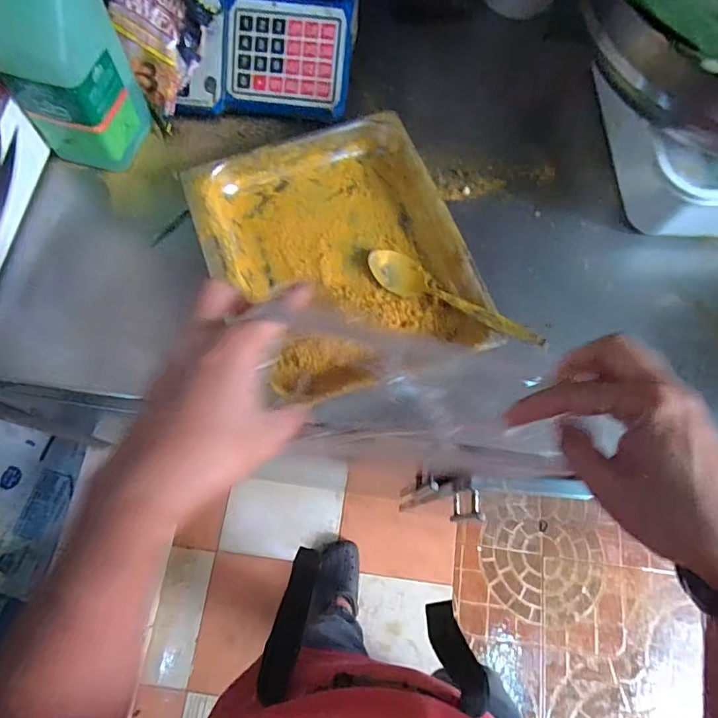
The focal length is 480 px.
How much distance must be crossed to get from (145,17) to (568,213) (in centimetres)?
48.5

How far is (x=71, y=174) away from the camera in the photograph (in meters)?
0.54

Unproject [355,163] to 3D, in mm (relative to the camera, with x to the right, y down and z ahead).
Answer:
(-4, -213, 519)

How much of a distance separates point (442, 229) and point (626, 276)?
19.9 cm

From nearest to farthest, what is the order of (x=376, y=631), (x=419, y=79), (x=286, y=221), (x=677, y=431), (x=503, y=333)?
(x=677, y=431)
(x=503, y=333)
(x=286, y=221)
(x=419, y=79)
(x=376, y=631)

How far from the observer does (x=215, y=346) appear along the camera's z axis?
0.22 m

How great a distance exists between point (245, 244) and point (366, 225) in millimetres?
127

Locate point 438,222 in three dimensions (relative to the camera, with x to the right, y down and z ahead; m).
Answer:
(0.080, -0.136, 0.475)

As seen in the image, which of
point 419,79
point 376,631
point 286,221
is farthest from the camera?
point 376,631

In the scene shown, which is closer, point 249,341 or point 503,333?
point 249,341

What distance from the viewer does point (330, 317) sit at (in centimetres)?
44.2

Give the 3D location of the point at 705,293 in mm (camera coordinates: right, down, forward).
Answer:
(355, -67, 487)

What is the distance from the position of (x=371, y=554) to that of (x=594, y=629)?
1.848 ft

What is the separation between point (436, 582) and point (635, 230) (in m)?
0.97

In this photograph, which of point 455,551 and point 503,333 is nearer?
point 503,333

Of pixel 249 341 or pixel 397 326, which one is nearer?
pixel 249 341

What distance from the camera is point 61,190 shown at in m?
0.53

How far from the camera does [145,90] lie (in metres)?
0.50

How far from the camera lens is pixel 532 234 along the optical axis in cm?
51.1

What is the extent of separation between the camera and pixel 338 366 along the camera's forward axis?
436mm

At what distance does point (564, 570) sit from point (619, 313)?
3.124ft

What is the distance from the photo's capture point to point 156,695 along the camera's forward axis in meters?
1.05

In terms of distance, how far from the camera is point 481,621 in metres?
1.15
